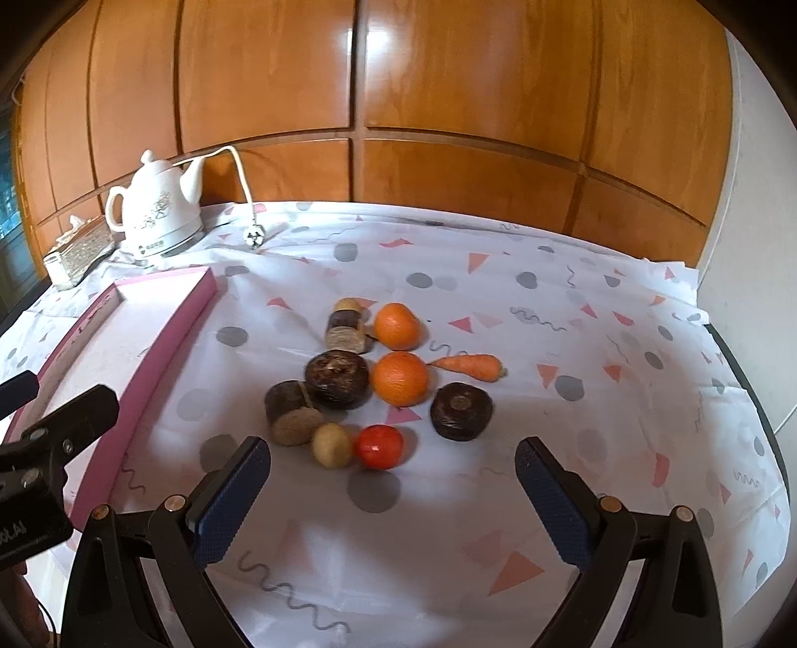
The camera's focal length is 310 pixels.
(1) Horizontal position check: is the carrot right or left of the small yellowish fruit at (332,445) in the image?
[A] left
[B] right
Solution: [B] right
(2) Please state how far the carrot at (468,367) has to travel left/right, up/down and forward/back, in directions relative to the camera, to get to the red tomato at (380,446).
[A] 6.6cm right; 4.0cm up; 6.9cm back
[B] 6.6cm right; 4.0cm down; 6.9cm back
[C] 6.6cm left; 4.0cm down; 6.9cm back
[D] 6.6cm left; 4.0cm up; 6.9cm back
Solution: [C] 6.6cm left; 4.0cm down; 6.9cm back
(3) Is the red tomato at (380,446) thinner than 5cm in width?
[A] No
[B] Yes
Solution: [B] Yes
